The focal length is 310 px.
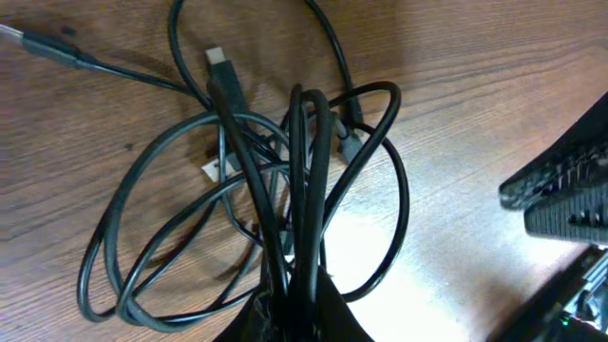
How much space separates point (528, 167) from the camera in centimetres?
15.8

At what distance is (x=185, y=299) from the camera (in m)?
0.17

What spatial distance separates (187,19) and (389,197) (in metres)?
0.17

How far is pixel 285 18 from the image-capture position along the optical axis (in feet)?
0.53

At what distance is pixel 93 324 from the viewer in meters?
0.15

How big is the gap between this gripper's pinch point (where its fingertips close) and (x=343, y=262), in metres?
0.13

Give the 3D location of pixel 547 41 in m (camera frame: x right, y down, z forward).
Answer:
(0.240, -0.129, 0.301)

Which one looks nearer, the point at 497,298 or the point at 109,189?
the point at 109,189

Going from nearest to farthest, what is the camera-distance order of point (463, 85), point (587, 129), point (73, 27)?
point (73, 27)
point (587, 129)
point (463, 85)

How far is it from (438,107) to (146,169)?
0.678ft

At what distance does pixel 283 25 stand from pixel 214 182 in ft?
0.30

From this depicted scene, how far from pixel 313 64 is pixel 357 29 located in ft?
0.12

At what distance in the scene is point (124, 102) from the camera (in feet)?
0.44

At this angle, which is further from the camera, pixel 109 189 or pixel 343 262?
pixel 343 262

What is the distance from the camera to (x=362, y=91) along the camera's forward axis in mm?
189

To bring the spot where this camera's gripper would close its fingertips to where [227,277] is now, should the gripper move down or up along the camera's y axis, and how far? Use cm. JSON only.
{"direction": "down", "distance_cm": 2.7}

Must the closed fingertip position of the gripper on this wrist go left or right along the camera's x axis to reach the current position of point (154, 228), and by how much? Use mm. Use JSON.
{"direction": "left", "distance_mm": 73}

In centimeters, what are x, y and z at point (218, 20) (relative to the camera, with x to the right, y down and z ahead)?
(-4.1, -7.2, 14.6)

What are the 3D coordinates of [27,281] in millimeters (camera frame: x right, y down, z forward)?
(-117, 47, 129)

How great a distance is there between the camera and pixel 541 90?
31.5 centimetres

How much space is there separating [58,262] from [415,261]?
9.68 inches

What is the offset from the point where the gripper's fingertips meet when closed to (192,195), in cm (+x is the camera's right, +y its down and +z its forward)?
(-5.6, -2.2, 6.1)

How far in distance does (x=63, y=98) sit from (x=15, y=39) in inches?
0.92

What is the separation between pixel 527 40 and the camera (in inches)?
11.12

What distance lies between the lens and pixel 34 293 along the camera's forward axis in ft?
0.43

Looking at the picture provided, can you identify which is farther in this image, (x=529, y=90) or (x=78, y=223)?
(x=529, y=90)

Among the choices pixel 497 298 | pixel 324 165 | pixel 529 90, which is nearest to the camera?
pixel 324 165
